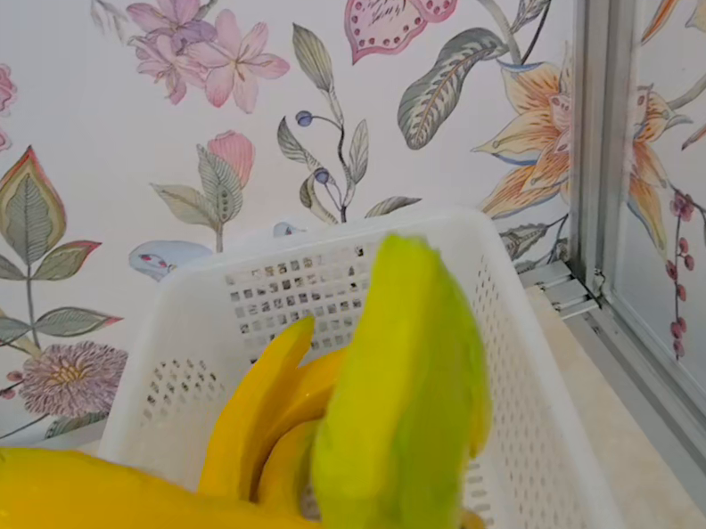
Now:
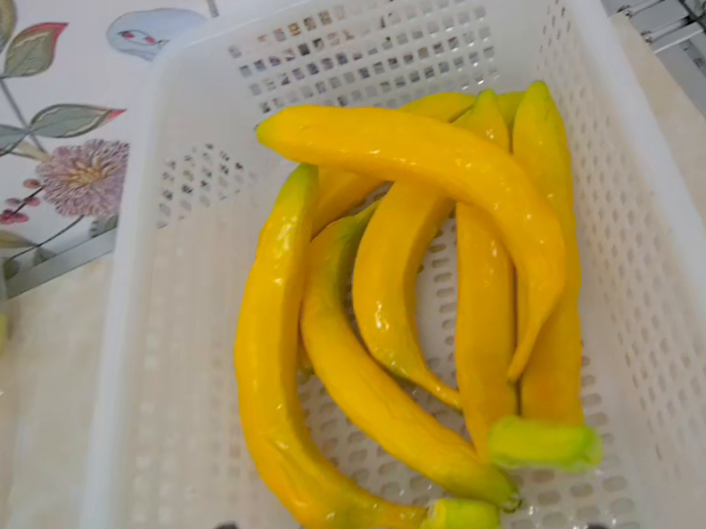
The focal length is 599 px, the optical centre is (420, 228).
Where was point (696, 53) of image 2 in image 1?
[594, 322]
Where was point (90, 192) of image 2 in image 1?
[63, 391]
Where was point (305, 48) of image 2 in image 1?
[287, 284]
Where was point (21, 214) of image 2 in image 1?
out of view
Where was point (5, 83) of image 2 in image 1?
[31, 284]
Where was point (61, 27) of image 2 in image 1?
[96, 245]
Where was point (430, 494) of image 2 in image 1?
out of view
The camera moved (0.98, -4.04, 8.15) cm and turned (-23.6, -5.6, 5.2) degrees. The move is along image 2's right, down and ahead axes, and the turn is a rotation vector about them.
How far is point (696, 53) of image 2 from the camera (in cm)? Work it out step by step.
In image 1: (594, 322)
Lens distortion: small, but non-square pixels can throw off triangulation
Estimated depth ≈ 42.3 cm
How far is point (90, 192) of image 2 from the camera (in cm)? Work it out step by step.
In image 1: (63, 391)
Lens distortion: small, but non-square pixels can throw off triangulation
Estimated depth ≈ 45.4 cm
